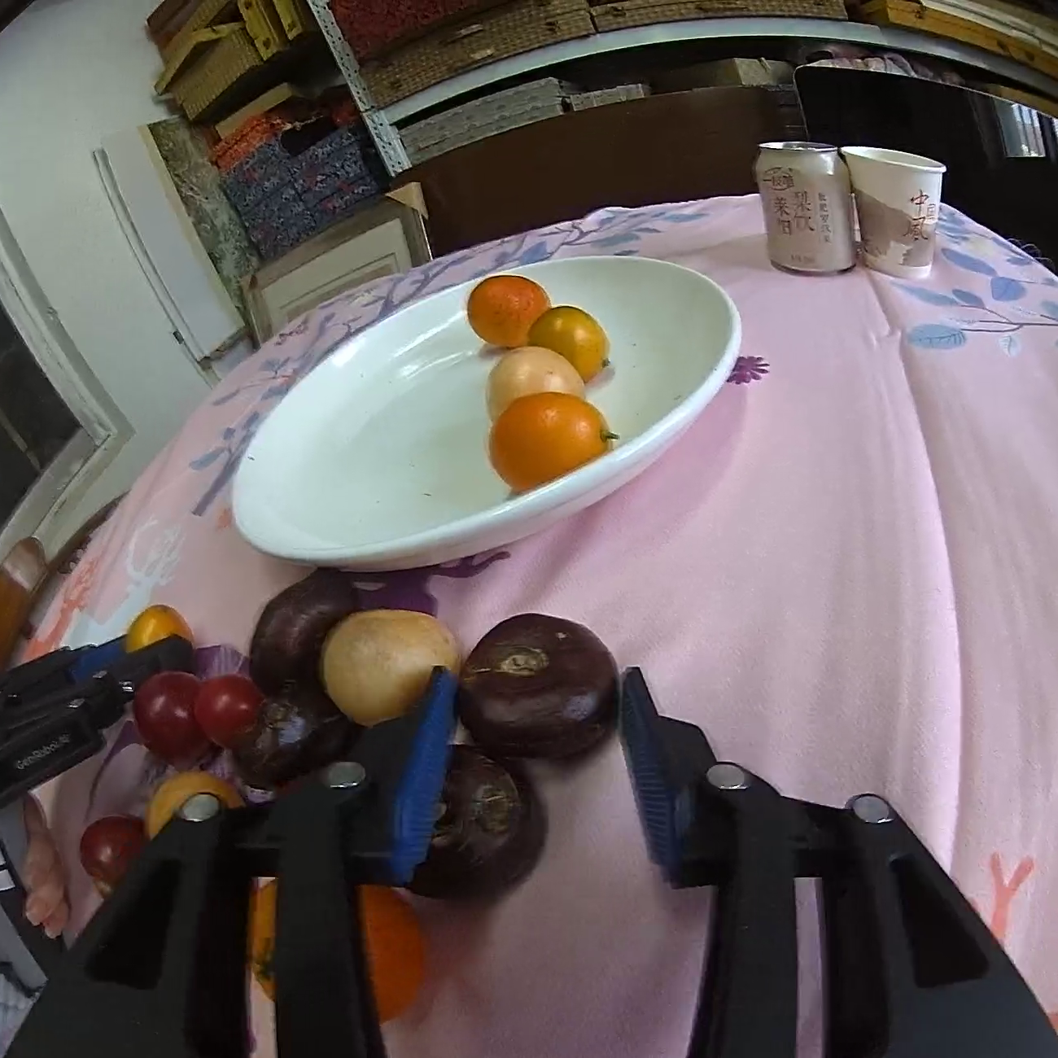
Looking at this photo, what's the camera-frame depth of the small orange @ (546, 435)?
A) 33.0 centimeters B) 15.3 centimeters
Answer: B) 15.3 centimeters
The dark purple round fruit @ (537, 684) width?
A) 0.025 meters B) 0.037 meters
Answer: B) 0.037 meters
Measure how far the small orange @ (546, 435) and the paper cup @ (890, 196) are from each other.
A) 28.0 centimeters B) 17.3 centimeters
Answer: A) 28.0 centimeters
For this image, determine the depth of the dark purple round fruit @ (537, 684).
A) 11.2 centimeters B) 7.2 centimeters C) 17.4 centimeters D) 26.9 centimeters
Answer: A) 11.2 centimeters
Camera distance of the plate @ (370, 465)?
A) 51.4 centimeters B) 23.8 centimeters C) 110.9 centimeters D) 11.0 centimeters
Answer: B) 23.8 centimeters
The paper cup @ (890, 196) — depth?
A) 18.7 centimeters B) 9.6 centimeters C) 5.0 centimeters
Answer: A) 18.7 centimeters
